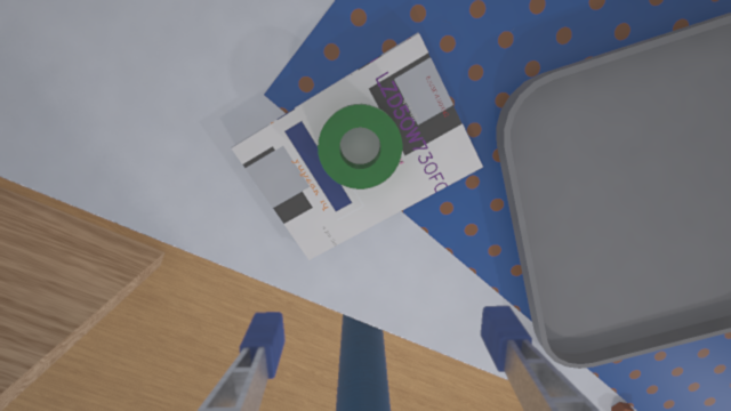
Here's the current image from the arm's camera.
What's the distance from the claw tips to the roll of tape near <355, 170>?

0.169 m

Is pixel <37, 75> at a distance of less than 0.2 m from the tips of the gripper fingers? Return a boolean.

False

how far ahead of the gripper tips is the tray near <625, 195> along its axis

0.195 m

